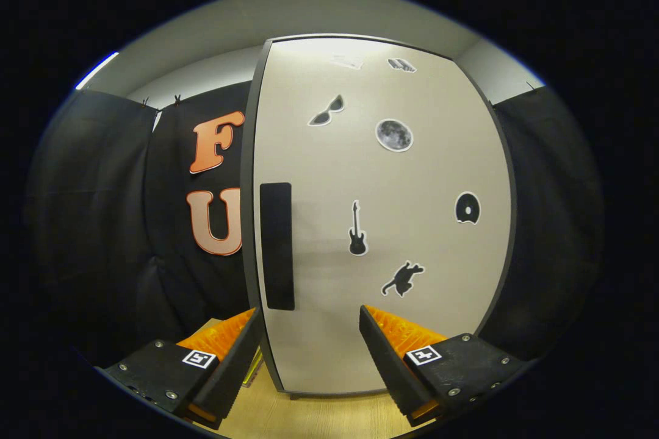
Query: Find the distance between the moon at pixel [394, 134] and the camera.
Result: 177 mm
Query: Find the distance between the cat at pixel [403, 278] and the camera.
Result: 197 mm
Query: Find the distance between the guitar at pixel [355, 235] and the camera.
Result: 197 mm
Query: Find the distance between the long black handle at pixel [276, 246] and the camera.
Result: 172 mm
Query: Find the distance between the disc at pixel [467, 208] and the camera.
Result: 175 mm
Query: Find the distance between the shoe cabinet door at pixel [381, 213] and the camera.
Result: 191 mm
